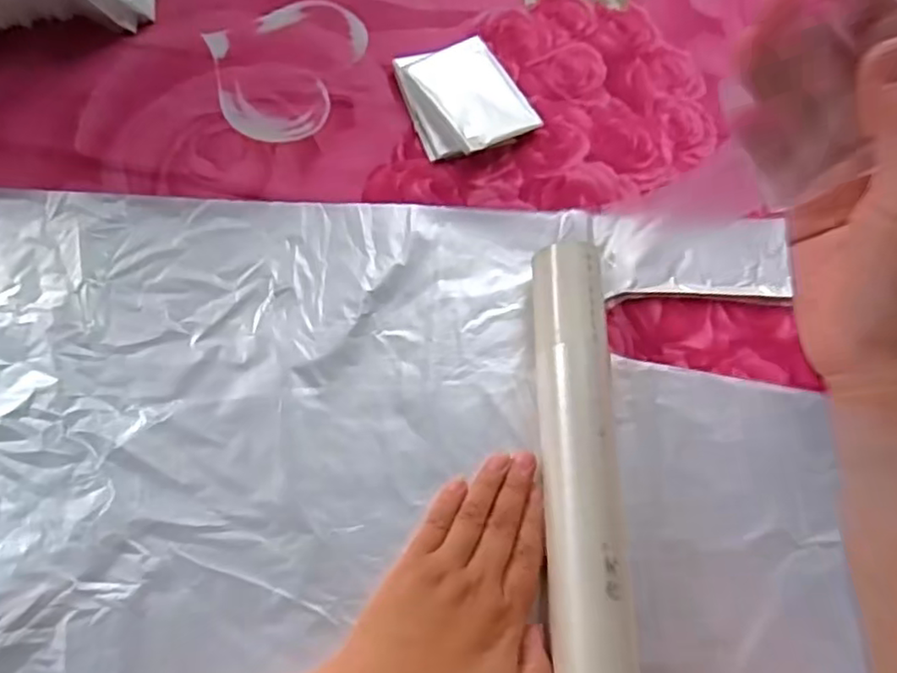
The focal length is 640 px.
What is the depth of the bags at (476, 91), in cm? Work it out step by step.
Endpoints: (415, 131), (524, 95)
Real size ≈ 7.9 cm
Apparent size = √((524 − 415)² + (131 − 95)²) = 115 px
Depth = focal length × real size ÷ apparent size = 640 × 7.9 ÷ 115 = 44.0 cm
